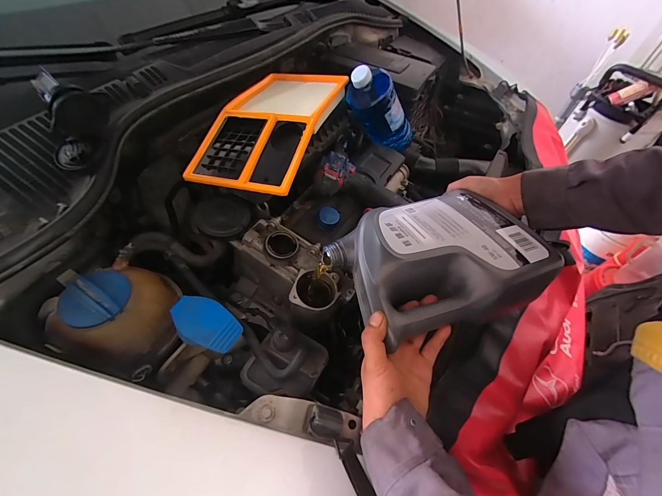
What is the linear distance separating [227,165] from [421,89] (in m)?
0.644

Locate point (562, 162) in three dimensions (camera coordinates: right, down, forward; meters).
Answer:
(0.708, -0.262, 0.898)

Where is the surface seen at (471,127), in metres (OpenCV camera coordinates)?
(0.524, -0.448, 1.096)

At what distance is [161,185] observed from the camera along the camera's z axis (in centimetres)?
80.9

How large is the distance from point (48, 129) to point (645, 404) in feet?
2.369

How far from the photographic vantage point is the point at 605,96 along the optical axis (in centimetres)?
137.2

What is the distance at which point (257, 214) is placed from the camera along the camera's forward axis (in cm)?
55.8

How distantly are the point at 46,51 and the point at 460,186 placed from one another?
2.369 feet

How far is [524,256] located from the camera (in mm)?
391

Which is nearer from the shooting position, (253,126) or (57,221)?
(57,221)

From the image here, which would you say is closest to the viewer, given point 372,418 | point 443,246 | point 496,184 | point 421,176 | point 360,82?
point 372,418

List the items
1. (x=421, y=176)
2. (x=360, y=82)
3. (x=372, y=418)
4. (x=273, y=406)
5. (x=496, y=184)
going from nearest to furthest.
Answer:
(x=372, y=418)
(x=273, y=406)
(x=496, y=184)
(x=360, y=82)
(x=421, y=176)

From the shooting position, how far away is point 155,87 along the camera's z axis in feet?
1.718

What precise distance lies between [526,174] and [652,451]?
0.380 m

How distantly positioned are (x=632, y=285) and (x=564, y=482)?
1282 millimetres

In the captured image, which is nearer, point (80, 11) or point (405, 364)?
point (405, 364)

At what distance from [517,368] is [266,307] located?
0.440m

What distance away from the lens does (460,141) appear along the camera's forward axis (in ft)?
3.660

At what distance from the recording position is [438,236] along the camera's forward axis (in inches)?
15.84

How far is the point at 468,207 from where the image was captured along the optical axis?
0.466 metres

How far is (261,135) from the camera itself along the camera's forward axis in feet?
1.677

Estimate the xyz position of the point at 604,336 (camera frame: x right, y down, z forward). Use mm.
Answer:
(1044, 338, 1124)

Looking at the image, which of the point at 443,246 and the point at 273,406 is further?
the point at 443,246
